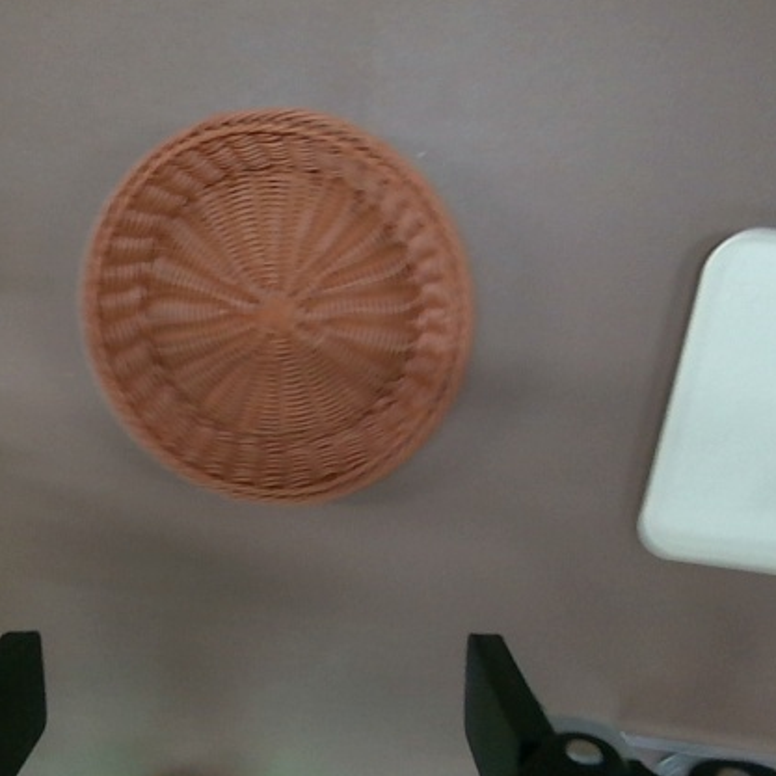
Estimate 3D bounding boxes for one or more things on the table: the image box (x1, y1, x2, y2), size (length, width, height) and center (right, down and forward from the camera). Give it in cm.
brown wicker basket: [82, 110, 473, 502], [28.4, 28.3, 6.0], [-8.7, -5.7, 55.9] cm

